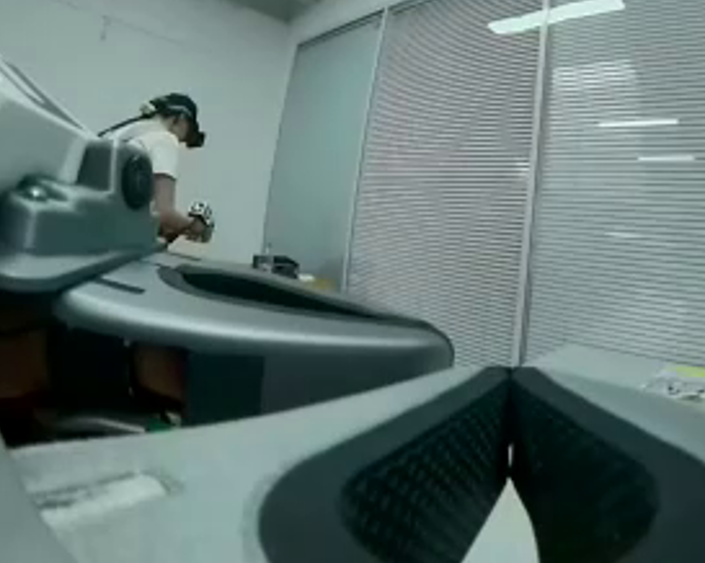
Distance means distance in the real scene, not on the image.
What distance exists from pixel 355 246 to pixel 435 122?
2.847ft

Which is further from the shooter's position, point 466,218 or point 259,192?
point 259,192

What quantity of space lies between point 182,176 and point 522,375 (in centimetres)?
327.3

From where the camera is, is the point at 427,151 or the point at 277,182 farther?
the point at 277,182

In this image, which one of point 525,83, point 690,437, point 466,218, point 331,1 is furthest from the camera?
point 331,1

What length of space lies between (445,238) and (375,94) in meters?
1.059

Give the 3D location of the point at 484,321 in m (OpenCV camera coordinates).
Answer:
(0.545, 0.187, 1.640)

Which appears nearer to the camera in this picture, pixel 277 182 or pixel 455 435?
pixel 455 435

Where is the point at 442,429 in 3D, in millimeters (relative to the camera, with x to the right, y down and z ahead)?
(18, 34, 87)

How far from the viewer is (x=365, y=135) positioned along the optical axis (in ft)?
7.446

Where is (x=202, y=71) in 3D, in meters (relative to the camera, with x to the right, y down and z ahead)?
(-1.275, -1.535, 2.913)

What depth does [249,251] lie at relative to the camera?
3.289 m

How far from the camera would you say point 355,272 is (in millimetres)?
2356

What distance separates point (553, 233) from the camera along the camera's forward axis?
4.364ft

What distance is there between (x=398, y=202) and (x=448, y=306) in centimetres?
61.1

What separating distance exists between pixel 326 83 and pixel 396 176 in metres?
1.145

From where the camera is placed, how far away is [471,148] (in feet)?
5.399

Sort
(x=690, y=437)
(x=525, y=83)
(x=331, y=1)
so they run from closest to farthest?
1. (x=690, y=437)
2. (x=525, y=83)
3. (x=331, y=1)

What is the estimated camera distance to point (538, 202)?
1372mm

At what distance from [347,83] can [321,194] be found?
762 mm

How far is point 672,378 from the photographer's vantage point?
2.727 ft

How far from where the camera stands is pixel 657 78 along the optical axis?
0.926 m

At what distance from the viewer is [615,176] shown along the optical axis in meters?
1.105
